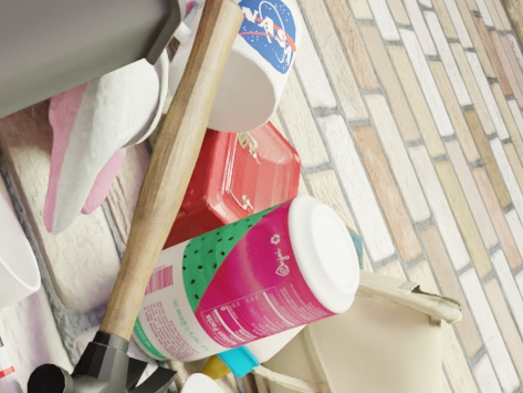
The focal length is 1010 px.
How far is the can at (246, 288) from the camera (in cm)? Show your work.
Edges: (133, 330), (356, 247)
Physical size ≈ 17.7 cm
Size in the image = √((356 - 133)² + (330 - 247)²) = 238 px
Distance = focal length × physical size / size in the image = 1010 × 17.7 / 238 = 75.1 cm
